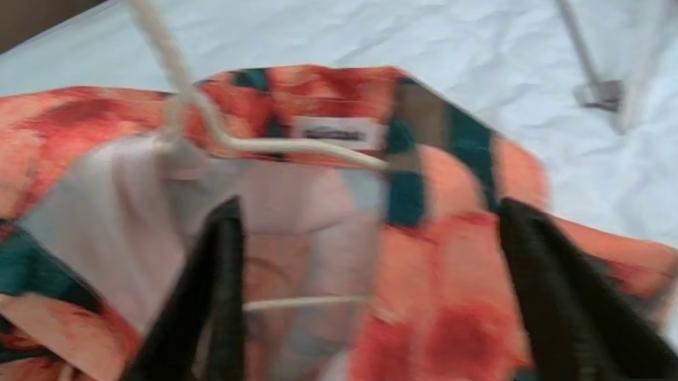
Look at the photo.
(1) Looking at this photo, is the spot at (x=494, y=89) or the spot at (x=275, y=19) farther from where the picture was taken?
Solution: The spot at (x=275, y=19)
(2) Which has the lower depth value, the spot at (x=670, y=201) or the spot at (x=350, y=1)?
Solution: The spot at (x=670, y=201)
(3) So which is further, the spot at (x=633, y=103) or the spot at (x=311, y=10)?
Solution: The spot at (x=311, y=10)
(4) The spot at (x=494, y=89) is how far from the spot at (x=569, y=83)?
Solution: Around 78 mm
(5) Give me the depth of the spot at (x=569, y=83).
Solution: Around 613 mm
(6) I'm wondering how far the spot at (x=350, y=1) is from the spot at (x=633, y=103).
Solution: Around 369 mm
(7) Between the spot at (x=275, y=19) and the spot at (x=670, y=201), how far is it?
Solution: Around 515 mm
